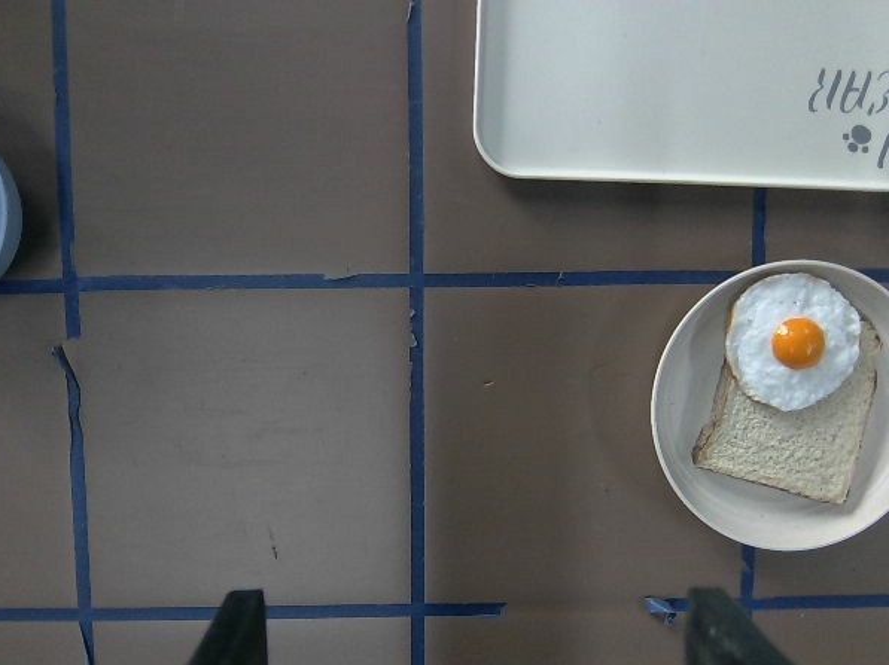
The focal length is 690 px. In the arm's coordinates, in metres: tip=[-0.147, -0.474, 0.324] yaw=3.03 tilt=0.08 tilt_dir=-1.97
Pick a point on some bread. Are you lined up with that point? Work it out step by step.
Bread: at (801, 453)
Spot straight below the gripper: (427, 425)
Error right in the image ≈ 0.256 m
Error up in the image ≈ -0.024 m
Image right, in the arm's axes = (cos(yaw), sin(yaw)) = (cos(3.03), sin(3.03)) = (-0.994, 0.111)
Image up, in the arm's axes = (-sin(yaw), cos(yaw)) = (-0.111, -0.994)
Move = error right × image right + error up × image up = 0.256 × (-0.994, 0.111) + (-0.024) × (-0.111, -0.994) = (-0.252, 0.052) m
Goal = tip + move = (-0.147, -0.474) + (-0.252, 0.052) = (-0.399, -0.422) m
Length of the move = √((-0.252)² + 0.052²) = 0.257 m
Lined up (within 0.02 m)? 0.257 ≥ 0.02, so no
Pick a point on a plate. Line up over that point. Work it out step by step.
Plate: at (755, 513)
Spot straight below the gripper: (427, 425)
Error right in the image ≈ 0.228 m
Error up in the image ≈ -0.067 m
Image right, in the arm's axes = (cos(yaw), sin(yaw)) = (cos(3.03), sin(3.03)) = (-0.994, 0.111)
Image up, in the arm's axes = (-sin(yaw), cos(yaw)) = (-0.111, -0.994)
Move = error right × image right + error up × image up = 0.228 × (-0.994, 0.111) + (-0.067) × (-0.111, -0.994) = (-0.219, 0.092) m
Goal = tip + move = (-0.147, -0.474) + (-0.219, 0.092) = (-0.366, -0.382) m
Length of the move = √((-0.219)² + 0.092²) = 0.238 m
Lined up before the move (within 0.02 m)? 0.238 ≥ 0.02, so no
